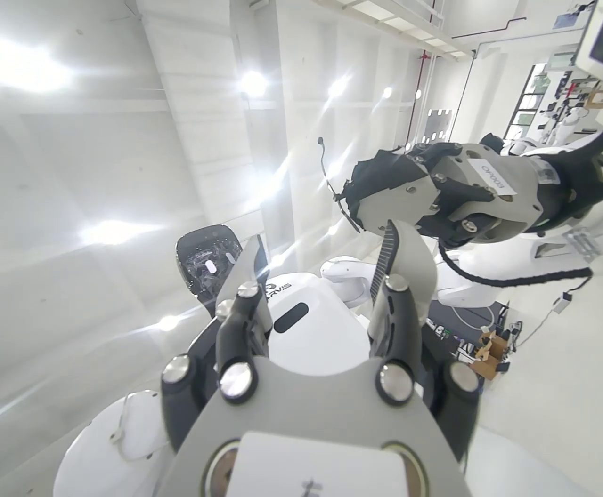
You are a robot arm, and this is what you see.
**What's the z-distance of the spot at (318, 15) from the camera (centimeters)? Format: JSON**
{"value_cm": 449.9}

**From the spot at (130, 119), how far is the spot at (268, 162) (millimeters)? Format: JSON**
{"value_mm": 2603}

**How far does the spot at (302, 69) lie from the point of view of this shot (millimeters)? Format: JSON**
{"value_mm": 4729}

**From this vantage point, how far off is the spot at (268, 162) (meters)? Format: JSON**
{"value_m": 5.296}

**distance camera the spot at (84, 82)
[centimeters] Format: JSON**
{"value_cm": 335.7}

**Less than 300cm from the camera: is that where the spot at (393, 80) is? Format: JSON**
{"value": false}

